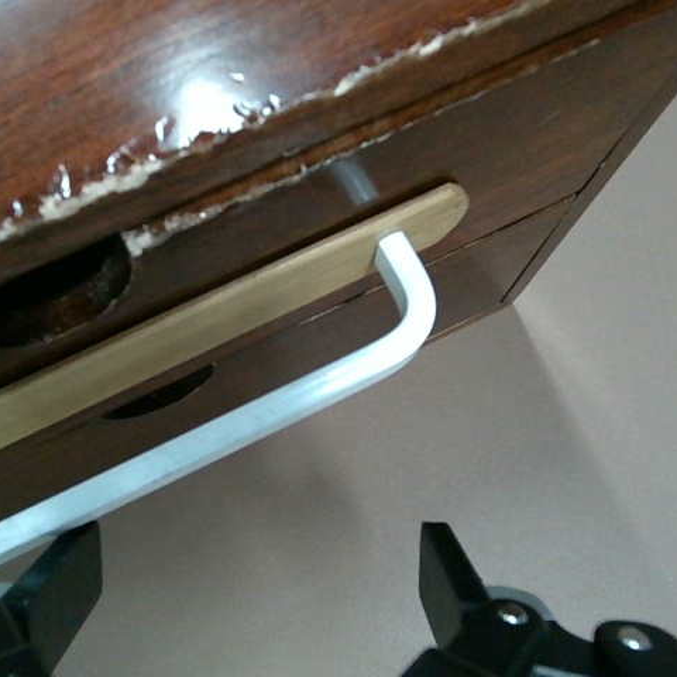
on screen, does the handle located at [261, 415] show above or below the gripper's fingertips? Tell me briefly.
In the image, the handle located at [261, 415] is above the gripper's fingertips.
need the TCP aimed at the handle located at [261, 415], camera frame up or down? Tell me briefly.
Move the hand up.
